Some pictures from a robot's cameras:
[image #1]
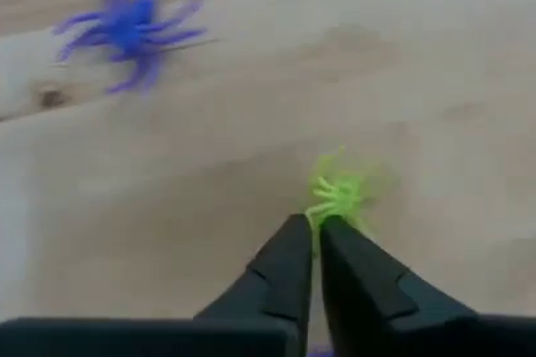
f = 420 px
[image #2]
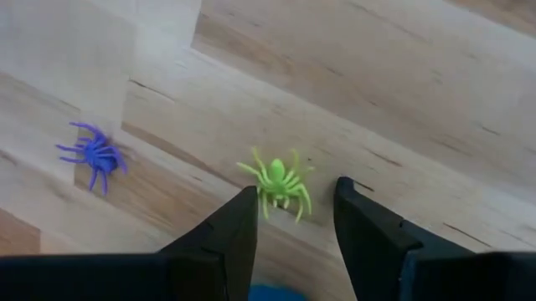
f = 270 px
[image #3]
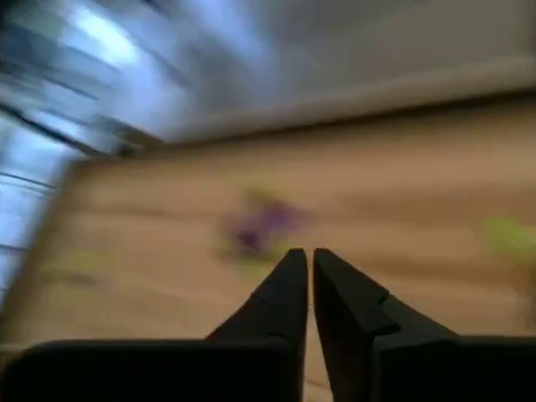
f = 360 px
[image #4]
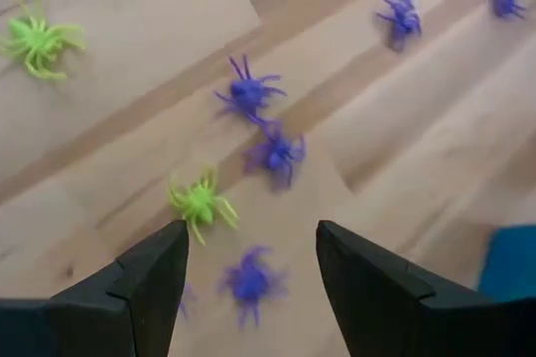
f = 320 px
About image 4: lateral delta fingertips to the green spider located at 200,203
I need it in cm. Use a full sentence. With respect to the gripper tips, the lateral displacement of the green spider located at 200,203 is 2.2cm to the left.
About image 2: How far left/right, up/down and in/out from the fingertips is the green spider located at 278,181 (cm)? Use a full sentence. My fingers reach the green spider located at 278,181 once I move 0.9cm to the left, 0.7cm up and 0.0cm back.
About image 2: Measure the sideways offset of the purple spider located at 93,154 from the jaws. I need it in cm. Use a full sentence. The side offset from the fingertips to the purple spider located at 93,154 works out to 9.3cm to the left.
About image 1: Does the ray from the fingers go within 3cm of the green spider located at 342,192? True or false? true
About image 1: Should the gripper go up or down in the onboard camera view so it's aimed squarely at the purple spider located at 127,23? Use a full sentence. Seen from the hand camera, aiming at the purple spider located at 127,23 calls for a shift up.
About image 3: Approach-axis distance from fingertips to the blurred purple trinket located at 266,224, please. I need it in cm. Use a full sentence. The blurred purple trinket located at 266,224 lies ahead of the gripper tips, along the gripper axis, by 23.5cm.
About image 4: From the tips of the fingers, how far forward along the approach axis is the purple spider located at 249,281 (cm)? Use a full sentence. Looking down the gripper's axis, the fingertips are behind the purple spider located at 249,281 by 2.5cm.
